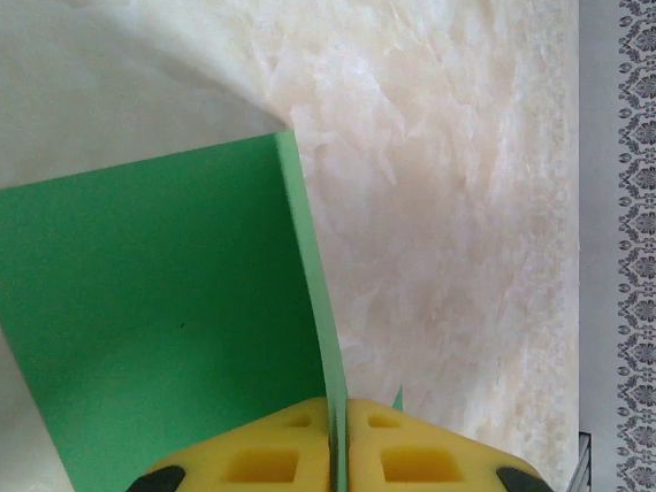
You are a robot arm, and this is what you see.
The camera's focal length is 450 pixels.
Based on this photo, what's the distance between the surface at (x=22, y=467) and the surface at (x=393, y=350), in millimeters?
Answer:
150mm
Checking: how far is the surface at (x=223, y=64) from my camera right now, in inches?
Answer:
5.3in
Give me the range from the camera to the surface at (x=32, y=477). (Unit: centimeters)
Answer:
9.5cm
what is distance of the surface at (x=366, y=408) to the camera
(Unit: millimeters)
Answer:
84mm
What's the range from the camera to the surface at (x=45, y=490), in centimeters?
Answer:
9.7cm
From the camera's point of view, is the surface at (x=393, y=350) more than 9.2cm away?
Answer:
Yes
